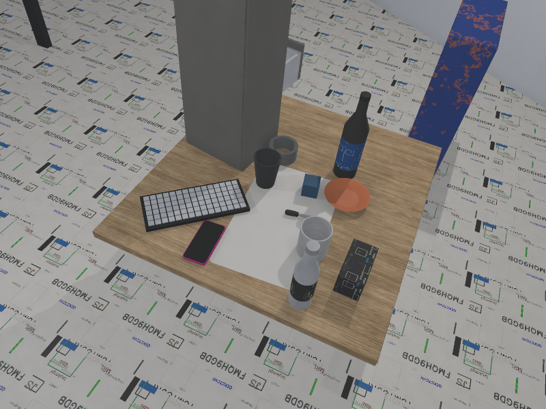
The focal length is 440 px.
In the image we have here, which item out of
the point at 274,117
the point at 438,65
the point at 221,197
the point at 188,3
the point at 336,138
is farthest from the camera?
the point at 438,65

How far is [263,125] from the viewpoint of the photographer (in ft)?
4.516

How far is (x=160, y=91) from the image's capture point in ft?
9.124

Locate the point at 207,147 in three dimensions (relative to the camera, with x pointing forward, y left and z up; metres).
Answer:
(1.431, 0.216, 0.187)

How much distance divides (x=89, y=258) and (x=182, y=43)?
3.748 ft

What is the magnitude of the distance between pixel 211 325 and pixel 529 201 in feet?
6.002

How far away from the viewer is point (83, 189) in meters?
2.186

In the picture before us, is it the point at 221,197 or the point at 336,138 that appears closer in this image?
the point at 221,197

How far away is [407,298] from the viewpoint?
1918 mm

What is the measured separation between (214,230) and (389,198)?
21.99 inches

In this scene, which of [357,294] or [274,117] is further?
[274,117]

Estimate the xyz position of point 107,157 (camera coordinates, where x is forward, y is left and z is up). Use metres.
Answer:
(2.353, 0.891, 0.255)

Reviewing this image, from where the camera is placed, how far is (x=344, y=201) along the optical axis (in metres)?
1.349

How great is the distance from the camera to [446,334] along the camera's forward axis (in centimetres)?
181.8

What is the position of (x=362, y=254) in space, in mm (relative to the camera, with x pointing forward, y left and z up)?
(1130, -232, -130)

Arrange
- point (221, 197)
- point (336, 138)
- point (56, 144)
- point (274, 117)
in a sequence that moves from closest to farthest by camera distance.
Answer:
point (221, 197) → point (274, 117) → point (336, 138) → point (56, 144)

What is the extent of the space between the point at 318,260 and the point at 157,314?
882 millimetres

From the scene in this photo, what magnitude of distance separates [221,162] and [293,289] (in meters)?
0.551

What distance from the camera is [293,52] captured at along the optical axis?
1.425 m

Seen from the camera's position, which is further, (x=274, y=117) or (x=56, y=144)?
(x=56, y=144)

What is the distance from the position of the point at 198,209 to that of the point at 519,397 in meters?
1.418

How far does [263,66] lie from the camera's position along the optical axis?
3.927 feet

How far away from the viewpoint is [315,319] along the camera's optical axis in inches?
42.61
